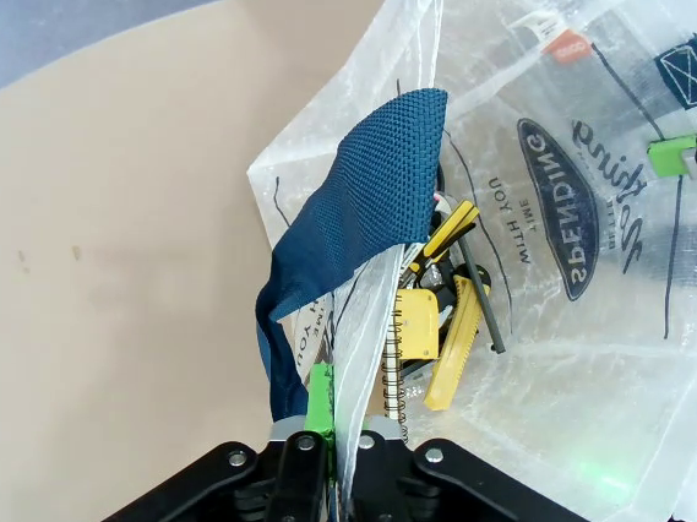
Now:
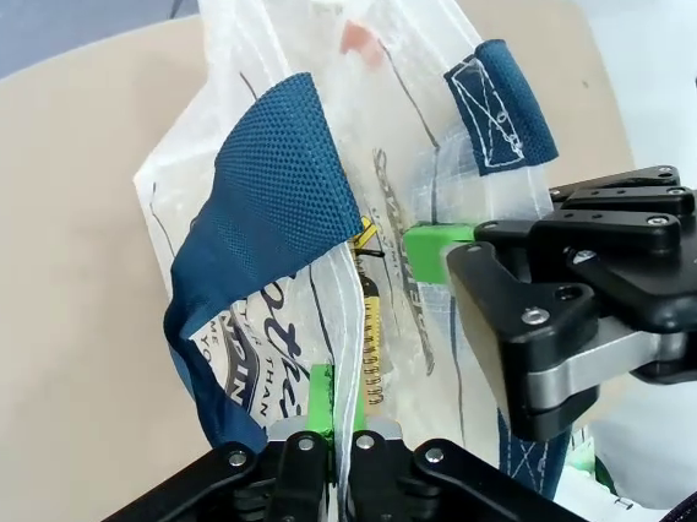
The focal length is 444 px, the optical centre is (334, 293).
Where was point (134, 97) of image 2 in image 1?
[226, 59]
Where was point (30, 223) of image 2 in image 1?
[129, 174]
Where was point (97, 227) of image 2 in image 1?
[199, 175]
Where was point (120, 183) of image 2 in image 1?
[220, 135]
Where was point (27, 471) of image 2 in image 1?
[122, 423]
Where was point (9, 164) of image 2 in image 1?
[105, 121]
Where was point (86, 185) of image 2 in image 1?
[186, 138]
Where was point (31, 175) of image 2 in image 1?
[129, 130]
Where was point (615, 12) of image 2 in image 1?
out of view
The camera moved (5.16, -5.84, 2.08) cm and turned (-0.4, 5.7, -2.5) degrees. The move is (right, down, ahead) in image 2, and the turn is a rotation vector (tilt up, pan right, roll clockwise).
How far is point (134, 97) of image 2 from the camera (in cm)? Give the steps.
In image 1: (226, 59)
Lens distortion: too large to triangulate
Depth by eye ≈ 35.8 cm
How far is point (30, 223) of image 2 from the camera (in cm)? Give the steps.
In image 1: (129, 174)
Lens distortion: too large to triangulate
Depth by eye ≈ 32.7 cm
